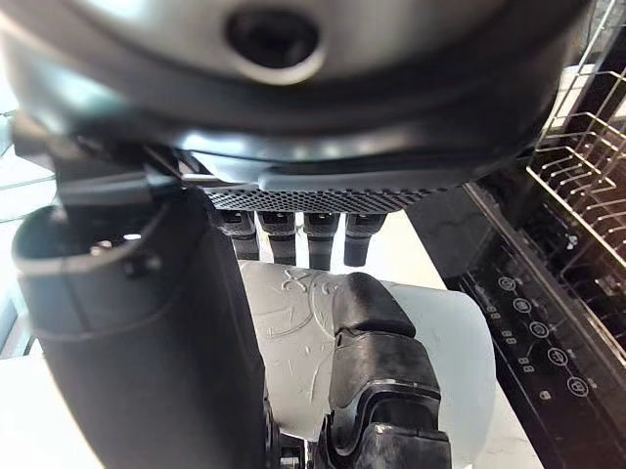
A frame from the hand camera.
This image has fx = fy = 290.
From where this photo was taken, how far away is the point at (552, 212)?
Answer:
0.345 m
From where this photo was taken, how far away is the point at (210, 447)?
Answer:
0.060 m
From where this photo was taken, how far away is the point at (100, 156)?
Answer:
0.047 m
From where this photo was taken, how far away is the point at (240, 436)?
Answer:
0.066 m
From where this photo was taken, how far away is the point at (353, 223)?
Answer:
0.123 m
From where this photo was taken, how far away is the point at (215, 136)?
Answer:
0.049 m
